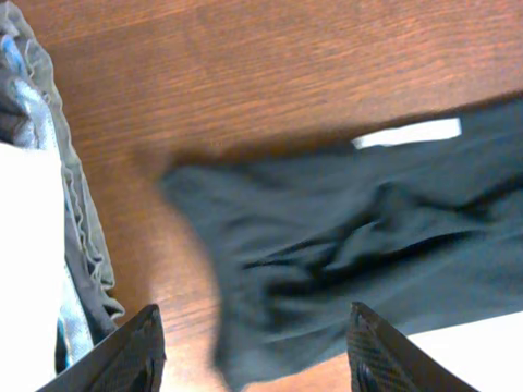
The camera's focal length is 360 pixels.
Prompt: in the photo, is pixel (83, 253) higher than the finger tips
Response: Yes

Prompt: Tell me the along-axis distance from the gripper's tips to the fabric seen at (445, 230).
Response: 20.5 cm

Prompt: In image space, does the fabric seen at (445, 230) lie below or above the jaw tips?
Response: Above

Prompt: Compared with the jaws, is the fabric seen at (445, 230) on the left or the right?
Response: Right

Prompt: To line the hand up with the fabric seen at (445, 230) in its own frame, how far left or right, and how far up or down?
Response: Right: 17.0 cm; down: 9.7 cm

